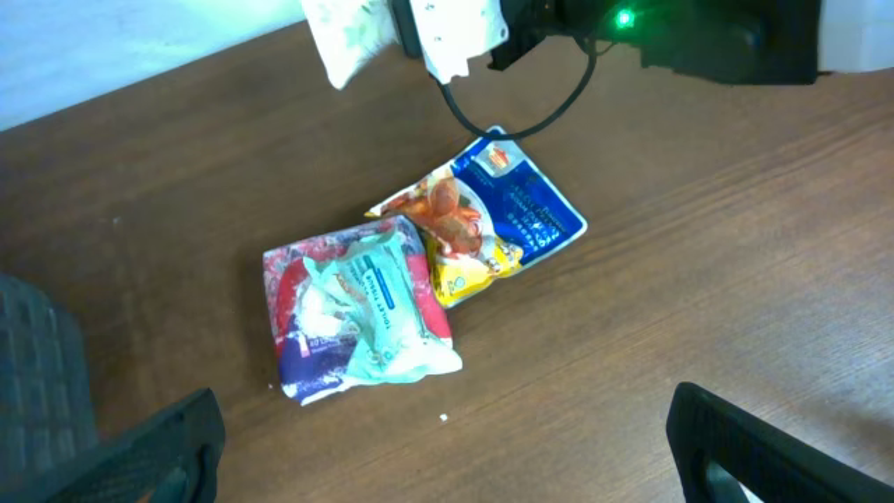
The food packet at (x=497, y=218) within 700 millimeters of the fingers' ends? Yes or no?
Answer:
yes
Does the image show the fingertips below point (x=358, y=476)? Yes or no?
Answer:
no
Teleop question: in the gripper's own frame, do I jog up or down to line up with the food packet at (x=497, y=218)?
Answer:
down
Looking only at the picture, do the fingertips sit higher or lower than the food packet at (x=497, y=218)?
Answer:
lower
